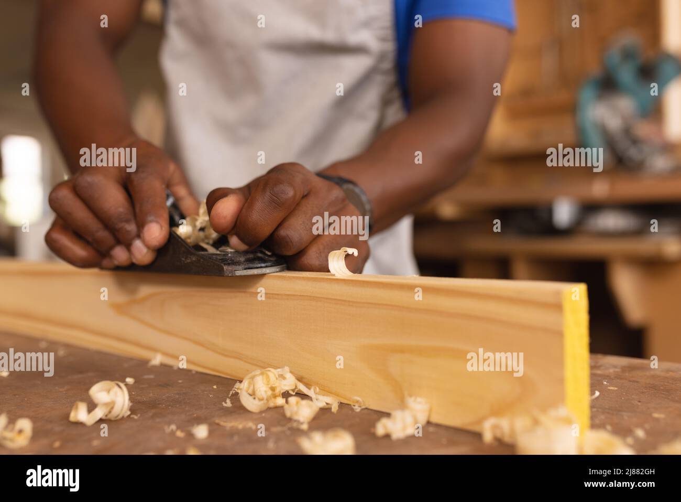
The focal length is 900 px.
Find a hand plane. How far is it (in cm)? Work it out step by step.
Location: (206, 254)
Opposite edges: (126, 267), (285, 268)
Apparent span = sqrt((285 - 126)^2 + (268 - 267)^2) = 159 px
Real span ≈ 14.0 cm
Depth = focal length * real span / apparent span = 900 * 14.0 / 159 = 79.2 cm
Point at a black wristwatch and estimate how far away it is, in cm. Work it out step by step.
Location: (353, 195)
Opposite edges: (319, 172), (373, 227)
Apparent span = sqrt((373 - 319)^2 + (227 - 172)^2) = 77 px
Real span ≈ 7.5 cm
Depth = focal length * real span / apparent span = 900 * 7.5 / 77 = 87.7 cm
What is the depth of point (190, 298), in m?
0.837
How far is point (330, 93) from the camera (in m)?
1.153
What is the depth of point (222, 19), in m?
1.173
